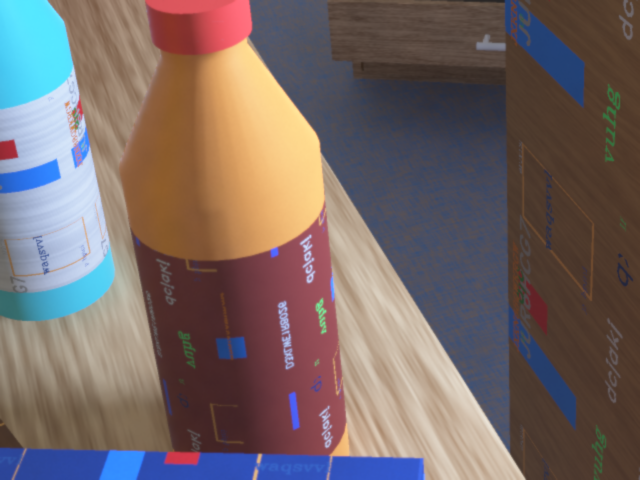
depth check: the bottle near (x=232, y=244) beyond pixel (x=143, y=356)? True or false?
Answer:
false
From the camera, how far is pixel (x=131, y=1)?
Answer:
85.4 centimetres
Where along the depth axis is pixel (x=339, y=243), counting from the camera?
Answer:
61.9 centimetres
